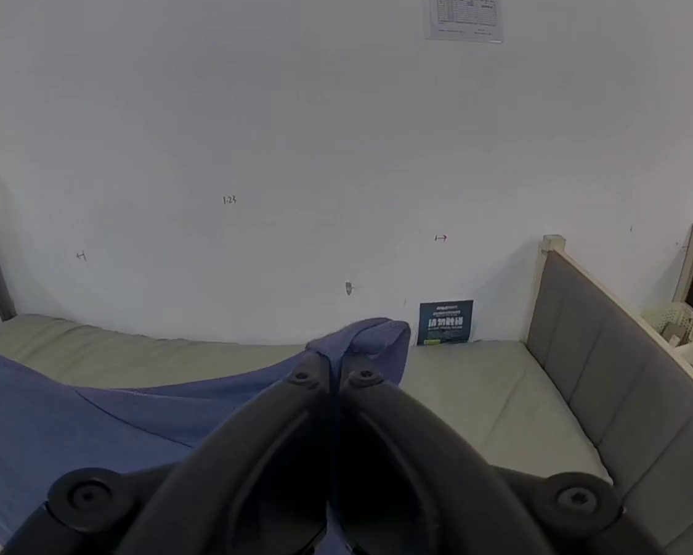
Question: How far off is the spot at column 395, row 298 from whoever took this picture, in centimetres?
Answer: About 109.3 centimetres.

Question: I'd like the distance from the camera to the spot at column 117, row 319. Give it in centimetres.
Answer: About 116.8 centimetres.

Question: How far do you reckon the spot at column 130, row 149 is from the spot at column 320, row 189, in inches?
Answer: About 24.1 inches.

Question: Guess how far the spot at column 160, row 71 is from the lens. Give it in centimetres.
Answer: About 79.0 centimetres.

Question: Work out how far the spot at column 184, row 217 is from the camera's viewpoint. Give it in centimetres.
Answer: About 98.8 centimetres.

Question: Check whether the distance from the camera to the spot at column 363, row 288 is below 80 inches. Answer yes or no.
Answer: Yes.

